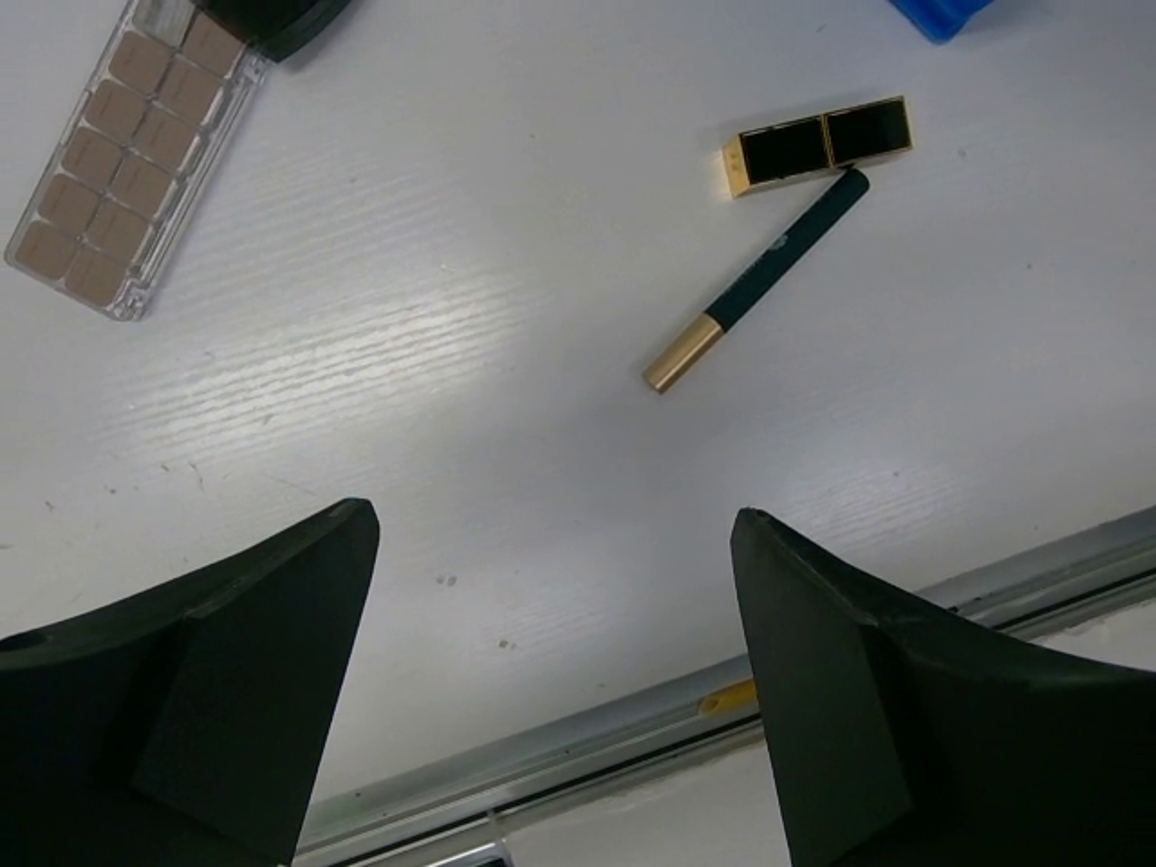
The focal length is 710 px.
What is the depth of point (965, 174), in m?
0.324
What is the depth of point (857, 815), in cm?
8.3
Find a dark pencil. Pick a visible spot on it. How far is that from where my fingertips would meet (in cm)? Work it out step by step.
Where the fingertips would meet: pixel (549, 519), depth ≈ 14.9 cm
Dark pencil: pixel (792, 244), depth ≈ 31.0 cm
Forward = object depth - fingertip depth = 31.0 - 14.9 = 16.1 cm
Right of the fingertips ≈ 10.0 cm
Down from the fingertips ≈ -10.2 cm
Distance = √(forward² + right² + down²) = √(16.1² + 10.0² + (-10.2)²) = 21.5 cm
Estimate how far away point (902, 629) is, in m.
0.082
